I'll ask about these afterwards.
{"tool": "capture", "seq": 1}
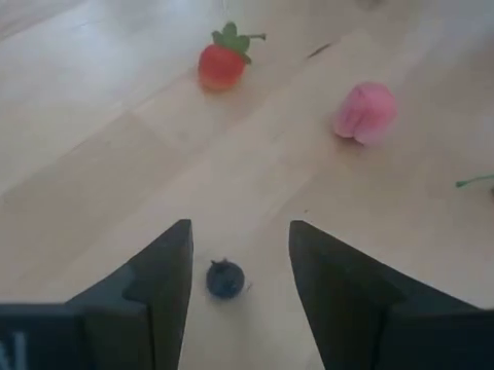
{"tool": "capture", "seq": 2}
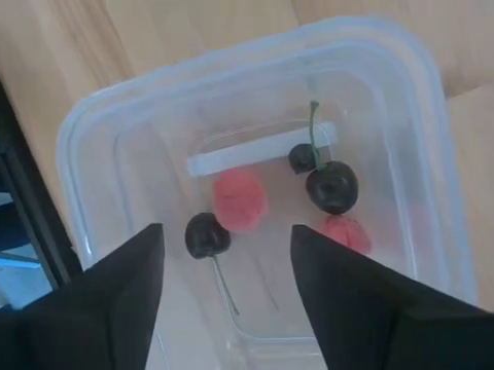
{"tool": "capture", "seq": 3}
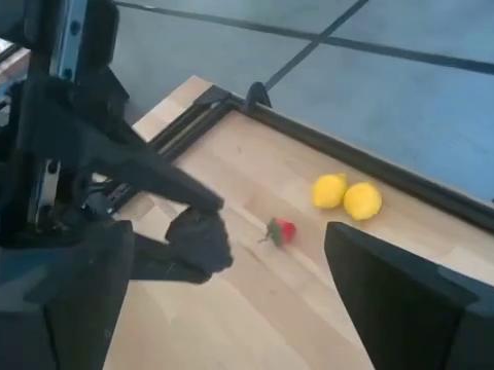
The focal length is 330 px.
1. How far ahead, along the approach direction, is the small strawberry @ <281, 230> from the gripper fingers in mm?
~302 millimetres
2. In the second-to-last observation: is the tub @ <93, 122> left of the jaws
yep
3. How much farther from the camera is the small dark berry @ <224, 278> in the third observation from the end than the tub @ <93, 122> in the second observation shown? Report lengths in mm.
23 millimetres
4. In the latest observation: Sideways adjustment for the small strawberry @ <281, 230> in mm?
right 94 millimetres
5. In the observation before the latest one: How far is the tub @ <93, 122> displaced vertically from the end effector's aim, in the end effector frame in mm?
up 35 millimetres
